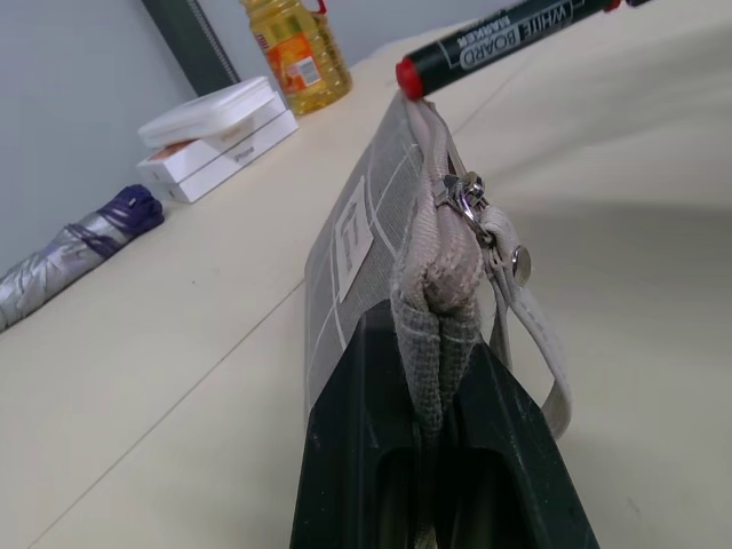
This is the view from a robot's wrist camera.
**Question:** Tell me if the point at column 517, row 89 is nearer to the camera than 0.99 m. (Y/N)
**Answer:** Y

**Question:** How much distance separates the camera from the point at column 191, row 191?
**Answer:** 0.523 m

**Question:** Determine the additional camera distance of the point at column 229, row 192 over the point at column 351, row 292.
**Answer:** 0.344 m

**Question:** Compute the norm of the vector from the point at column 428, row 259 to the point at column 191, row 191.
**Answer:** 0.514 m

